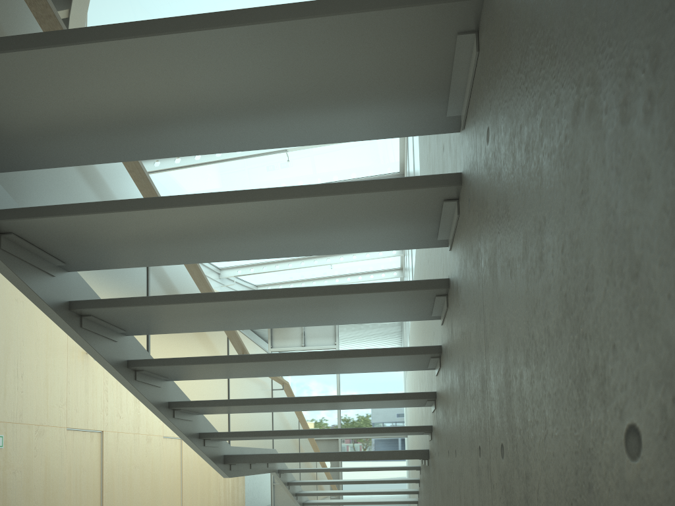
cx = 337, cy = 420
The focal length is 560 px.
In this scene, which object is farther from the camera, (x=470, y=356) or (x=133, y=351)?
(x=133, y=351)

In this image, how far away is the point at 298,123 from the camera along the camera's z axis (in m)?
1.57

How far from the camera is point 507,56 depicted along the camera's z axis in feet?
3.12

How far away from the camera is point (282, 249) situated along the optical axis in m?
2.08

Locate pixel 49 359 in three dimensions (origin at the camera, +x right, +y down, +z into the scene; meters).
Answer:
(-3.74, -0.80, 7.28)

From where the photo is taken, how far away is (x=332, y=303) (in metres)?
2.26

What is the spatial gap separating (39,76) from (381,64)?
32.4 inches

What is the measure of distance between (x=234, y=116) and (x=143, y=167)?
4.49 feet

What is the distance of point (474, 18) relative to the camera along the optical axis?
3.95 ft

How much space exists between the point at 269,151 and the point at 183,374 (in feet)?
19.4

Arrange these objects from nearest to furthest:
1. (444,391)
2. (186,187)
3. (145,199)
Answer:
1. (145,199)
2. (444,391)
3. (186,187)

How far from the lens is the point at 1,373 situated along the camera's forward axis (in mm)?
6393

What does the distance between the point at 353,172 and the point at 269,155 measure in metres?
1.49

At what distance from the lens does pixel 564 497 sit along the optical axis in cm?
70

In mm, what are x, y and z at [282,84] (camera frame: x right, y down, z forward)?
(-138, -842, 1403)

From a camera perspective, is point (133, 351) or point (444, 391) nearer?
point (444, 391)

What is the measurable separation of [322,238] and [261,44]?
0.76 meters

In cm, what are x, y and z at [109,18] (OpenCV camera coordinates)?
(-222, -390, 543)

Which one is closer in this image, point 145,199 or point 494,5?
point 494,5

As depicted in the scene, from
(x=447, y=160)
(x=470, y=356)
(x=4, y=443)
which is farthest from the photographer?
(x=4, y=443)

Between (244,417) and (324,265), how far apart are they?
8.75 m

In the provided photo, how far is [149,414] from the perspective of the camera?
10.1 metres

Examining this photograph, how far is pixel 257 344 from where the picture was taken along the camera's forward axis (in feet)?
17.6
